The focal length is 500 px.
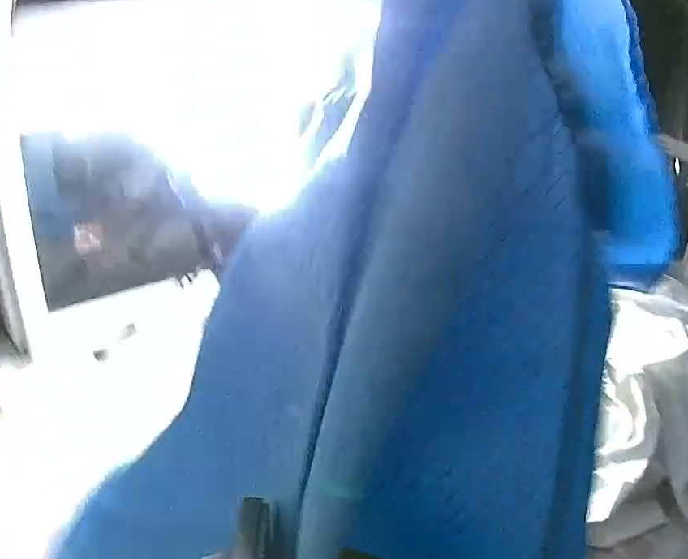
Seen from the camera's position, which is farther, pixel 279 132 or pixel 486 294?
pixel 279 132

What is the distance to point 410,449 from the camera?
0.289ft

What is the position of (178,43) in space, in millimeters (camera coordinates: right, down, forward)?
(-179, -284, 516)

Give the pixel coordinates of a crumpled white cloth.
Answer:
(668, 398)

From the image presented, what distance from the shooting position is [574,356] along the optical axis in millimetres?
87

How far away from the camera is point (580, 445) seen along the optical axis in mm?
87

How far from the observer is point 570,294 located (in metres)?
0.087

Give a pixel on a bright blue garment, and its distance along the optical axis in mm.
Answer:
(441, 337), 87 mm

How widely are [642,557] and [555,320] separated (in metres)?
0.477

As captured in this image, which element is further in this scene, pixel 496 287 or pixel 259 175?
pixel 259 175

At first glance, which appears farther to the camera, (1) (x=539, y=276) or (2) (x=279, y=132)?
(2) (x=279, y=132)

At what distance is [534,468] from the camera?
86mm

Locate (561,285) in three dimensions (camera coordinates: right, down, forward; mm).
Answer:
(40, 0, 87)

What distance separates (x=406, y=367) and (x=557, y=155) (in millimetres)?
49

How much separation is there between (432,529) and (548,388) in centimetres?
3.5

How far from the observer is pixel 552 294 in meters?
0.087

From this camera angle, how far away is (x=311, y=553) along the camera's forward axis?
0.275ft

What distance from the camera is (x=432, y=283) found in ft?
0.283

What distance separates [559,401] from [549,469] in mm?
13
